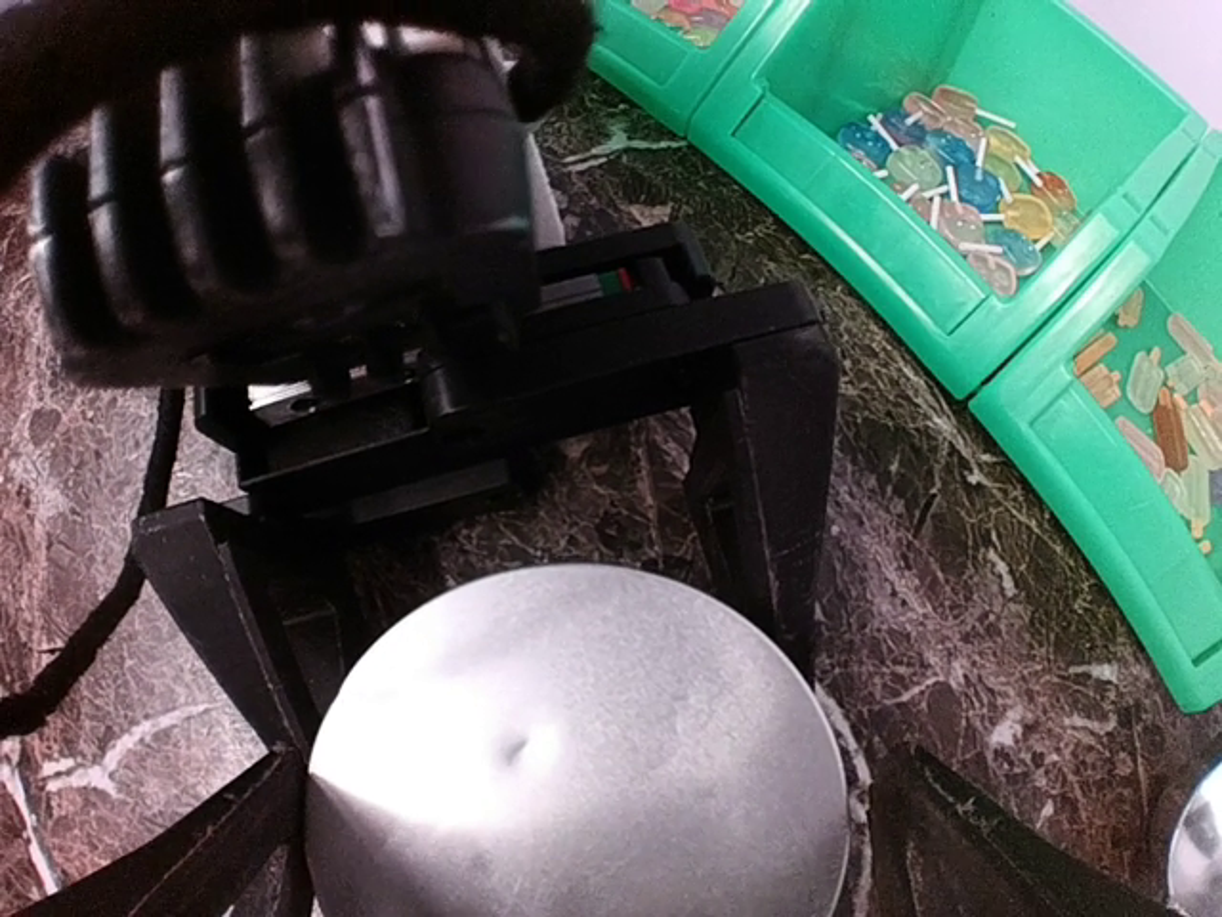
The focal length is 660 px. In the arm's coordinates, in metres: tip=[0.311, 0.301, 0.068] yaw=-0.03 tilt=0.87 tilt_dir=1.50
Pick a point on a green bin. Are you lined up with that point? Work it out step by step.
Green bin: pixel (821, 65)
Going straight down, the gripper lands at: (595, 792)
Offset right in the image ≈ 0.078 m
Offset up in the image ≈ 0.206 m
Image right, in the arm's axes = (cos(yaw), sin(yaw)) = (cos(-0.03), sin(-0.03)) = (1.000, -0.030)
Image up, in the arm's axes = (-sin(yaw), cos(yaw)) = (0.030, 1.000)
Move = offset right * image right + offset up * image up = 0.078 * (1.000, -0.030) + 0.206 * (0.030, 1.000) = (0.084, 0.204) m
New position = tip + move = (0.311, 0.301) + (0.084, 0.204) = (0.395, 0.505) m
Length of the move = sqrt(0.084^2 + 0.204^2) = 0.221 m
Lined up (within 0.02 m)? 0.221 >= 0.02, so no
